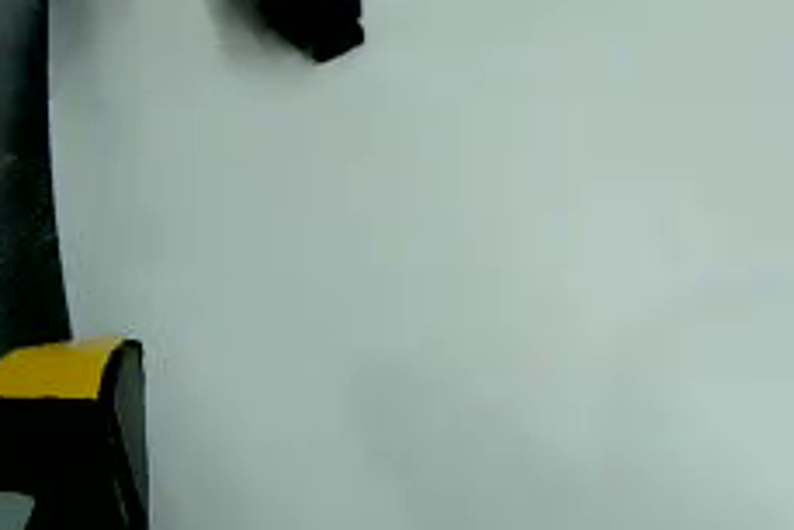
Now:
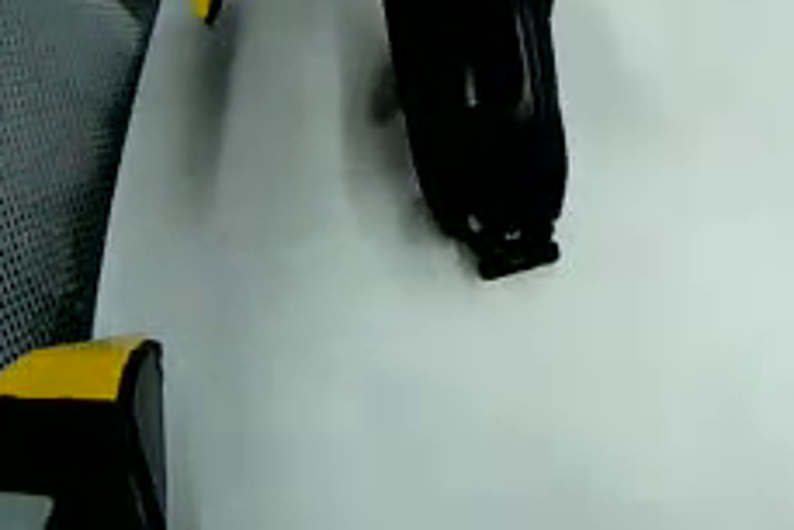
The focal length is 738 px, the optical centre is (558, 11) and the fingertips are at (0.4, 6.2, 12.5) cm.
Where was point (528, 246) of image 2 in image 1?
[342, 32]
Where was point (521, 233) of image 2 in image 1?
[335, 22]
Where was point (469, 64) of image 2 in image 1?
out of view
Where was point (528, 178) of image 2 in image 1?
out of view
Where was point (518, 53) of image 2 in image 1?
out of view
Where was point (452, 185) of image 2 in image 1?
out of view
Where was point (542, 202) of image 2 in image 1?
out of view
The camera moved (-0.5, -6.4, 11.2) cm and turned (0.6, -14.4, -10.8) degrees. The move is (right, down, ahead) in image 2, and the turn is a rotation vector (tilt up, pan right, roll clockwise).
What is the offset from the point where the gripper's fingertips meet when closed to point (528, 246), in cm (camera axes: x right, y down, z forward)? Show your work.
Match in image 1: (342, 32)
Lens distortion: small
Without the rotation = (342, 32) rotated by (-0.6, 14.4, 10.8) degrees = (531, 17)
Disparity in y = 17 - 246 = -229 px
Pixels from centre = 17 - 11 = 6 px
Depth = (focal length * move down - pixels from centre * move ahead) / disparity = (738 * (-6.4) - 6 * 11.2) / (-229) = (-4723.2 - 67.2) / (-229) = -4790.4 / (-229) = 20.9 cm
Right of the camera ≈ -0.9 cm
Down from the camera ≈ 6.9 cm
From the fingertips = (right, down, depth) - fingertips = (-0.9, 6.9, 20.9) - (0.4, 6.2, 12.5) = (-1.3, 0.7, 8.4) cm
If I closed now, would that point be between the fingertips? no
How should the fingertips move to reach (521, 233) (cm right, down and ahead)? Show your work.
Match in image 1: (335, 22)
Lens distortion: small
Without the rotation = (335, 22) rotated by (-0.6, 14.4, 10.8) degrees = (527, 6)
Disparity in y = 6 - 233 = -227 px
Pixels from centre = 6 - 11 = -5 px
Depth = (focal length * move down - pixels from centre * move ahead) / disparity = (738 * (-6.4) - (-5) * 11.2) / (-227) = (-4723.2 - (-56)) / (-227) = -4667.2 / (-227) = 20.6 cm
Right of the camera ≈ -1.1 cm
Down from the camera ≈ 6.4 cm
From the fingertips = (right, down, depth) - fingertips = (-1.1, 6.4, 20.6) - (0.4, 6.2, 12.5) = (-1.5, 0.2, 8.1) cm
If I closed now, would that point be between the fingertips? no
